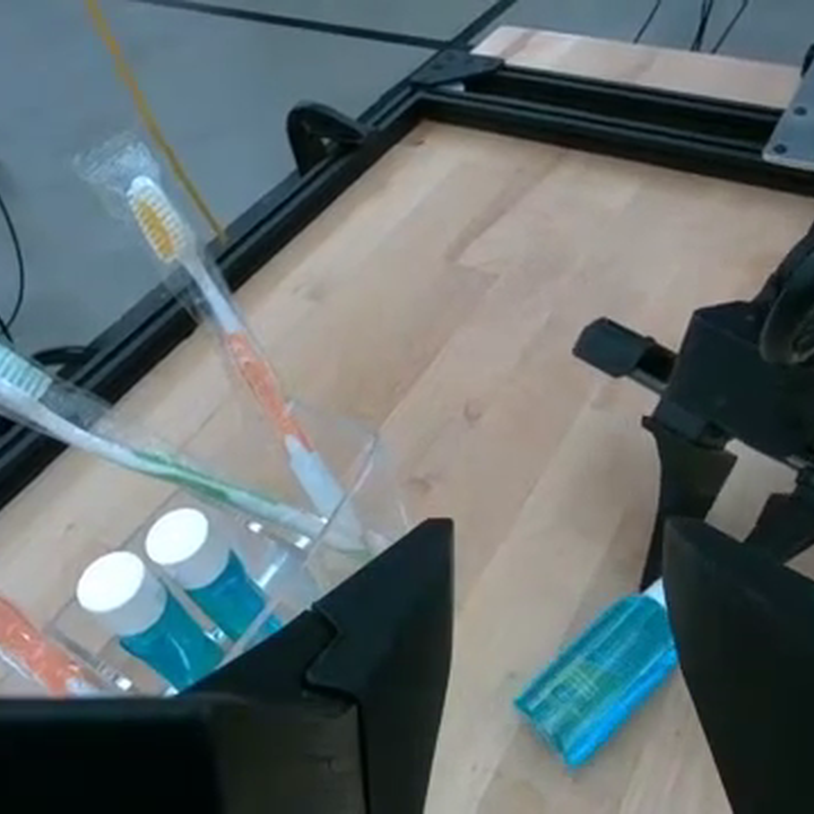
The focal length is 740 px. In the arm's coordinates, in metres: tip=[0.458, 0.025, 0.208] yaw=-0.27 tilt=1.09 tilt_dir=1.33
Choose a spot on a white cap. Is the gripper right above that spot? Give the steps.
White cap: at (123, 595)
Going straight down, the gripper lands: below the image
Error right in the image ≈ -0.136 m
Error up in the image ≈ 0.056 m
Image right, in the arm's axes = (cos(yaw), sin(yaw)) = (cos(-0.27), sin(-0.27)) = (0.964, -0.267)
Image up, in the arm's axes = (-sin(yaw), cos(yaw)) = (0.267, 0.964)
Move = error right * image right + error up * image up = -0.136 * (0.964, -0.267) + 0.056 * (0.267, 0.964) = (-0.116, 0.090) m
Target = tip + move = (0.458, 0.025) + (-0.116, 0.090) = (0.342, 0.115) m
Distance to move = sqrt((-0.116)^2 + 0.090^2) = 0.147 m
Lined up (within 0.02 m)? 0.147 >= 0.02, so no
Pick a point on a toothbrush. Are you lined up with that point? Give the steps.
Toothbrush: at (161, 224)
Going straight down, the gripper lands: below the image
Error right in the image ≈ -0.131 m
Error up in the image ≈ 0.166 m
Image right, in the arm's axes = (cos(yaw), sin(yaw)) = (cos(-0.27), sin(-0.27)) = (0.964, -0.267)
Image up, in the arm's axes = (-sin(yaw), cos(yaw)) = (0.267, 0.964)
Move = error right * image right + error up * image up = -0.131 * (0.964, -0.267) + 0.166 * (0.267, 0.964) = (-0.082, 0.195) m
Target = tip + move = (0.458, 0.025) + (-0.082, 0.195) = (0.376, 0.220) m
Distance to move = sqrt((-0.082)^2 + 0.195^2) = 0.212 m
Lined up (within 0.02 m)? 0.212 >= 0.02, so no
